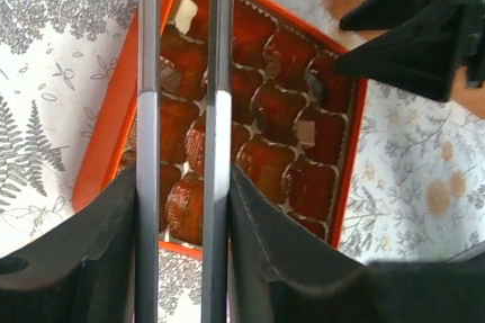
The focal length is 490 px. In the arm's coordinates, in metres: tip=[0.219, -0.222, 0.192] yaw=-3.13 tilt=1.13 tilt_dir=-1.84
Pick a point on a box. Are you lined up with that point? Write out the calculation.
Box: at (342, 140)
Going straight down, the gripper lands at: (39, 185)
Error right in the image: about 0.217 m
Error up in the image: about 0.038 m
Image right, in the arm's axes = (cos(yaw), sin(yaw)) = (cos(-3.13), sin(-3.13)) = (-1.000, -0.012)
Image up, in the arm's axes = (-sin(yaw), cos(yaw)) = (0.012, -1.000)
Move = error right * image right + error up * image up = 0.217 * (-1.000, -0.012) + 0.038 * (0.012, -1.000) = (-0.217, -0.041) m
New position = tip + move = (0.219, -0.222) + (-0.217, -0.041) = (0.002, -0.263) m
Distance to move = sqrt((-0.217)^2 + (-0.041)^2) = 0.221 m
Lined up (within 0.02 m)? 0.221 >= 0.02, so no
